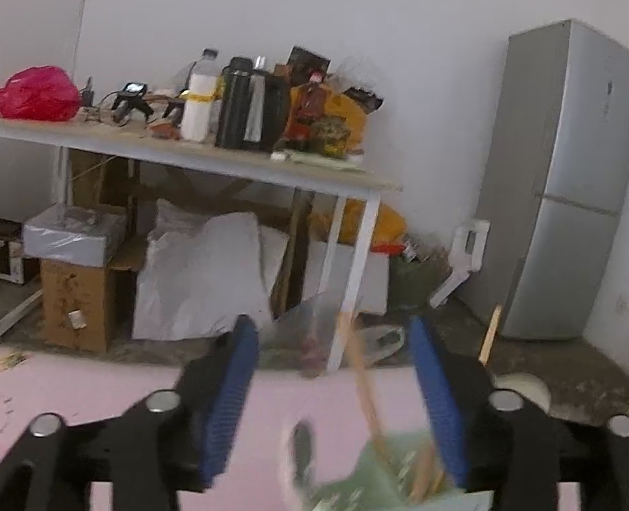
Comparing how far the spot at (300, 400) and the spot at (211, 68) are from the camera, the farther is the spot at (211, 68).
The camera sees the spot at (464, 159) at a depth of 2.2 m.
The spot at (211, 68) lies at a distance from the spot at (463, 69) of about 1.7 m.
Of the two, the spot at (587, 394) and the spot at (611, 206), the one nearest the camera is the spot at (587, 394).
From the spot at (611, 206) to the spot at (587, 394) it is 1.0 m.
